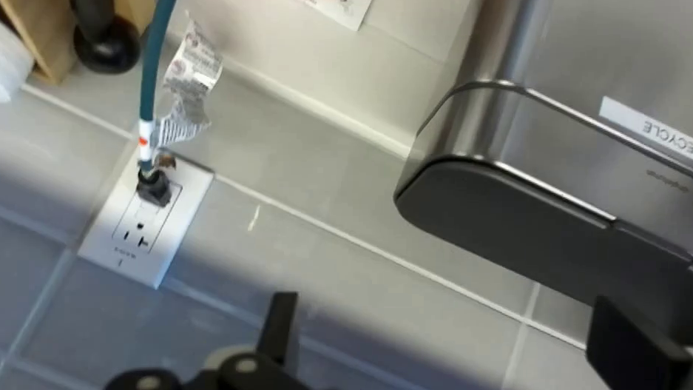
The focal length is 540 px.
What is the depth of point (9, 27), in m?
0.386
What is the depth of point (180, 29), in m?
0.495
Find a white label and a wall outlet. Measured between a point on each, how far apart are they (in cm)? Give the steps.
White label: pixel (617, 112), depth ≈ 29.2 cm
Wall outlet: pixel (134, 237), depth ≈ 45.8 cm
Gap across the image ≈ 32.9 cm
Depth gap = 45.8 - 29.2 = 16.6 cm
Distance = √(gap across the image² + depth gap²) = √(32.9² + 16.6²) = 36.9 cm
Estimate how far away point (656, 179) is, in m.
0.288
